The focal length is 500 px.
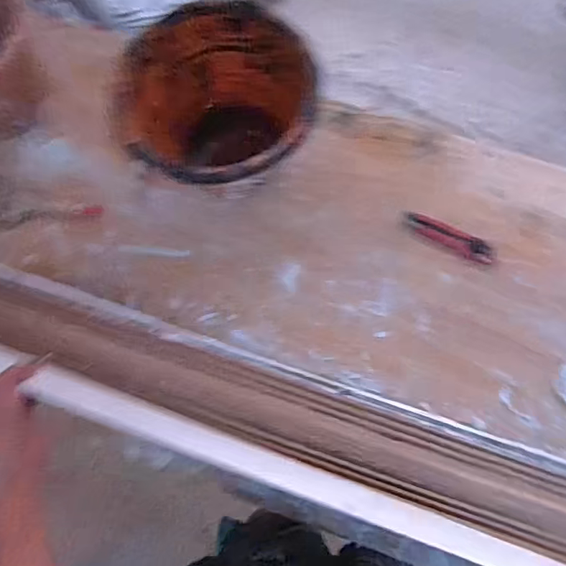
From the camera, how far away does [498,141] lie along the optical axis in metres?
1.729

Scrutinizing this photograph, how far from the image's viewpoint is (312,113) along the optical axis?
1.981 feet

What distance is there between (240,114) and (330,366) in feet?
1.297

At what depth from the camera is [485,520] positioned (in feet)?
1.869

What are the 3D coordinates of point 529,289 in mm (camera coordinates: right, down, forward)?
(348, 9, 679)

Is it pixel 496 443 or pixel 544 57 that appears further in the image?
pixel 544 57

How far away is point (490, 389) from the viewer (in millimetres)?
661

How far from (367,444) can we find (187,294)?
322mm

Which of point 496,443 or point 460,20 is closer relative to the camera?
point 496,443

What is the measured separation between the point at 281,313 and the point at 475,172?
1.180ft

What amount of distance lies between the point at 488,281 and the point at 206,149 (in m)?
0.458

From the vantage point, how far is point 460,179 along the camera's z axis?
0.728 m

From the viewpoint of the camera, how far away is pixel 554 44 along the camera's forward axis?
5.493 ft

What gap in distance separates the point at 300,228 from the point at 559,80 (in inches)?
57.81

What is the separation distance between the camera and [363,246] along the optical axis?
729 mm

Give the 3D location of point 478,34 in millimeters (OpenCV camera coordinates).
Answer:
(683, -866, 1716)

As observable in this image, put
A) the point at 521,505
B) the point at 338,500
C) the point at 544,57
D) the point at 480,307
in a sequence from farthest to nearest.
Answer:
the point at 544,57 → the point at 480,307 → the point at 521,505 → the point at 338,500

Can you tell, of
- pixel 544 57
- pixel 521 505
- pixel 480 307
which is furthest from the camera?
pixel 544 57

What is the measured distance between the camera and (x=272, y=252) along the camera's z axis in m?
0.722

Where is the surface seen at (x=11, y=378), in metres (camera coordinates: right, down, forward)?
(-0.276, 0.098, 0.523)

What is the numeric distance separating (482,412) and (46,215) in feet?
2.257

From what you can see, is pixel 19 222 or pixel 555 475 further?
pixel 19 222

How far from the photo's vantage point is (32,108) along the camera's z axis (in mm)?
783
